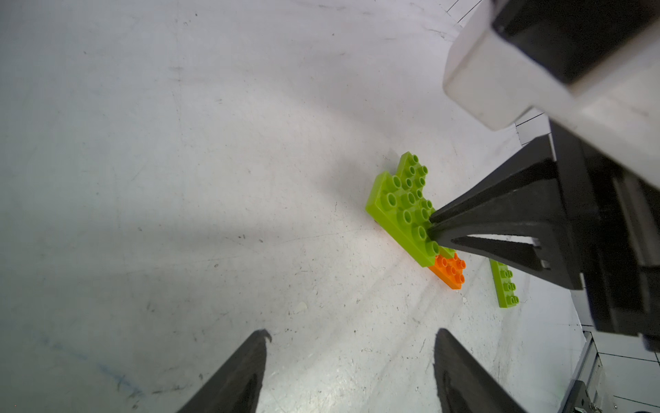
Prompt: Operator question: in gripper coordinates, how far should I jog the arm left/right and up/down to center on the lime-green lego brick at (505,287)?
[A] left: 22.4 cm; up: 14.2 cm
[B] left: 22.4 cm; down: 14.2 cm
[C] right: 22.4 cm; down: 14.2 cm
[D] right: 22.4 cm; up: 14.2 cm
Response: [C]

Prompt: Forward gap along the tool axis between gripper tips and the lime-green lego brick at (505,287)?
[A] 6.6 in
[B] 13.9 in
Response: [A]

